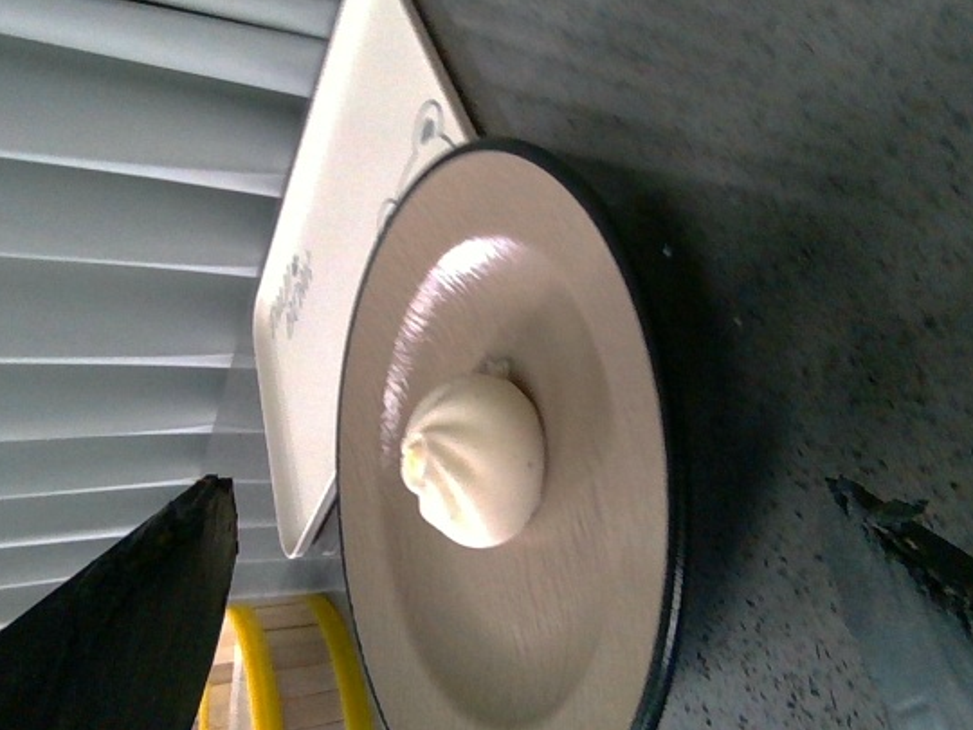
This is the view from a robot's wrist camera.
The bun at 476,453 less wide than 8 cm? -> Yes
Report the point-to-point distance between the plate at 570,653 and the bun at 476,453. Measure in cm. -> Roughly 6.5 cm in a straight line.
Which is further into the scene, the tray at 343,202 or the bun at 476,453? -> the tray
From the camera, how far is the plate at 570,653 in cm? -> 21.3 cm, roughly.
